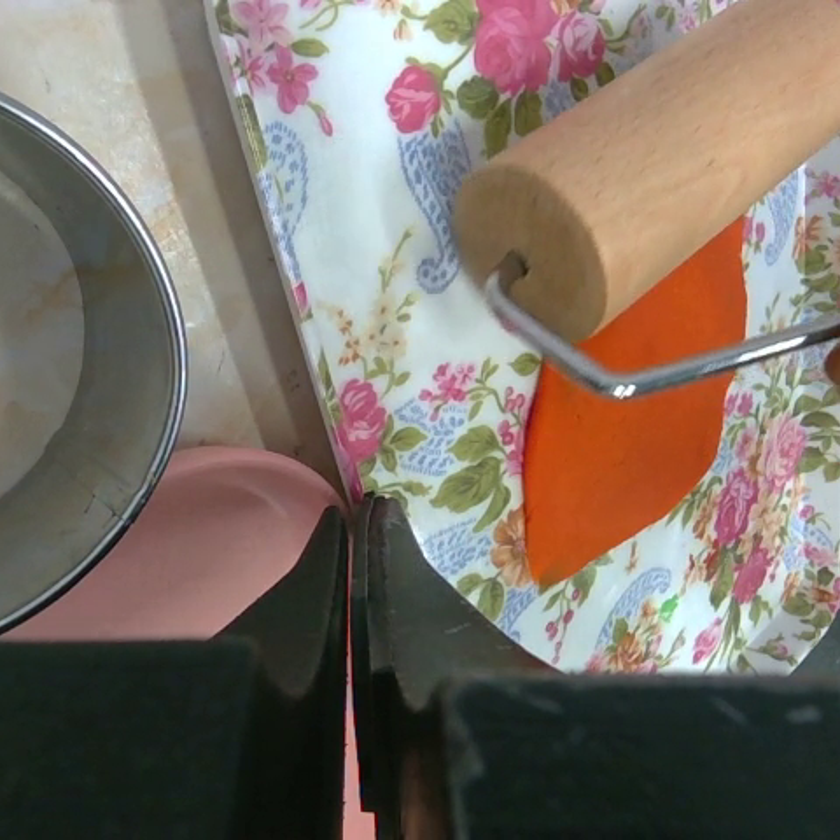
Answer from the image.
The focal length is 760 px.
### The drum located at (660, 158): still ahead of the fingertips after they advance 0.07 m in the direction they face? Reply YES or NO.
NO

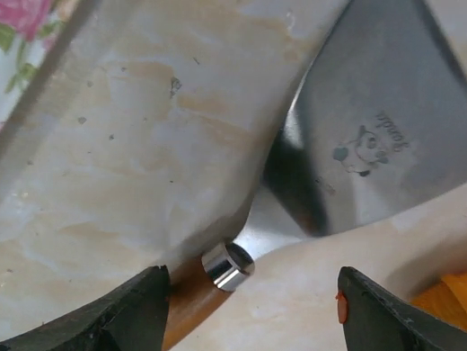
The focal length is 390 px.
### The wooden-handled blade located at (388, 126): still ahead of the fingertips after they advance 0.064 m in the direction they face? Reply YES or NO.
NO

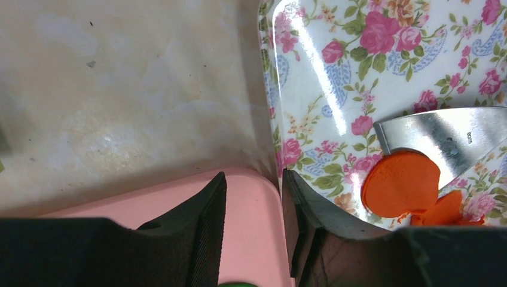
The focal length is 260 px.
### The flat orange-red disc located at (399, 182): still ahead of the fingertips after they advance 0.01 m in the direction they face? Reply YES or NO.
YES

